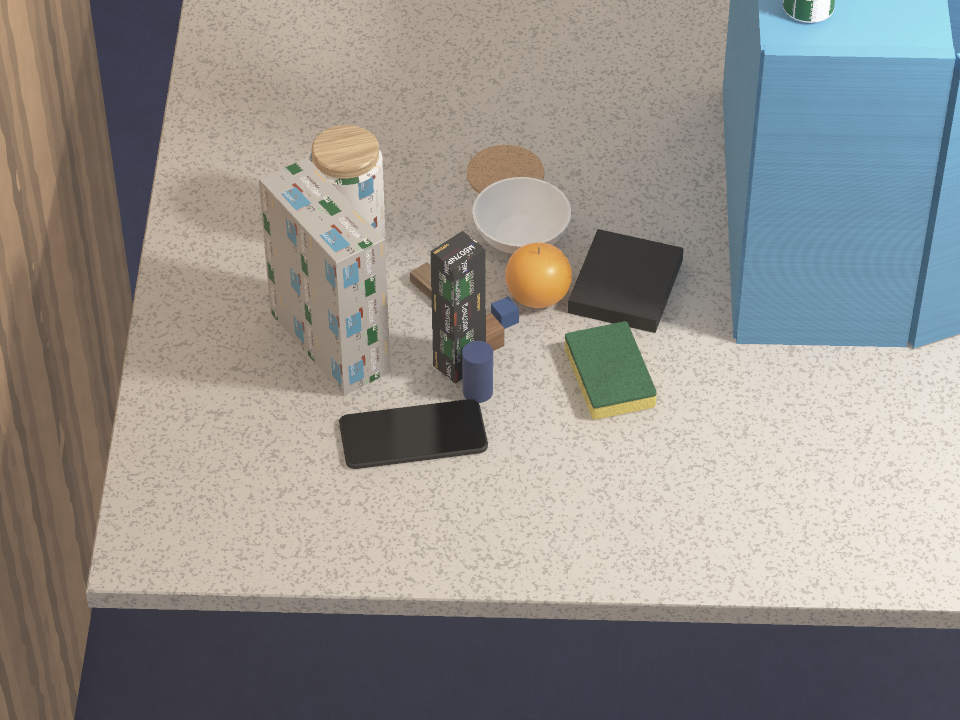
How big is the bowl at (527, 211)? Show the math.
Physical span ≈ 11.1 cm
Edges: (475, 224), (568, 202)
Apparent span = √((568 − 475)² + (224 − 202)²) = 96 px
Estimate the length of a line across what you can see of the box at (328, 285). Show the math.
Physical span ≈ 24.7 cm
Edges: (318, 170), (337, 387)
Apparent span = √((337 − 318)² + (387 − 170)²) = 218 px
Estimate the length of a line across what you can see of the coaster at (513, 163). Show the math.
Physical span ≈ 8.8 cm
Edges: (467, 174), (538, 158)
Apparent span = √((538 − 467)² + (174 − 158)²) = 73 px
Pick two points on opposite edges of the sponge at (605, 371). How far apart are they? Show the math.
Physical span ≈ 7.9 cm
Edges: (578, 383), (641, 357)
Apparent span = √((641 − 578)² + (383 − 357)²) = 68 px
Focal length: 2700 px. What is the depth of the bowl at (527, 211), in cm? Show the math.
Distance from the camera = focal length × physical span ÷ apparent span = 2700 × 11.1 ÷ 96 = 312.2 cm
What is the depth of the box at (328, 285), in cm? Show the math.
Distance from the camera = focal length × physical span ÷ apparent span = 2700 × 24.7 ÷ 218 = 305.9 cm
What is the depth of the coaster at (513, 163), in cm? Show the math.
Distance from the camera = focal length × physical span ÷ apparent span = 2700 × 8.8 ÷ 73 = 325.5 cm
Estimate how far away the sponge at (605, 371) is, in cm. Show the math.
Distance from the camera = focal length × physical span ÷ apparent span = 2700 × 7.9 ÷ 68 = 313.7 cm
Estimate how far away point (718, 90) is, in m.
3.344
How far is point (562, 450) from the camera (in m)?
2.951
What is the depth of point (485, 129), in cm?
329.8
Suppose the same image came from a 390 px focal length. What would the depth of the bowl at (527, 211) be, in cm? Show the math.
Distance from the camera = focal length × physical span ÷ apparent span = 390 × 11.1 ÷ 96 = 45.1 cm
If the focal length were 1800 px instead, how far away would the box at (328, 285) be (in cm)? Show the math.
Distance from the camera = focal length × physical span ÷ apparent span = 1800 × 24.7 ÷ 218 = 203.9 cm
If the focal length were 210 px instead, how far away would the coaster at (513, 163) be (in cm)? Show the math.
Distance from the camera = focal length × physical span ÷ apparent span = 210 × 8.8 ÷ 73 = 25.3 cm
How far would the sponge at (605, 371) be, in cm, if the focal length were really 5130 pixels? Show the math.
Distance from the camera = focal length × physical span ÷ apparent span = 5130 × 7.9 ÷ 68 = 596.0 cm
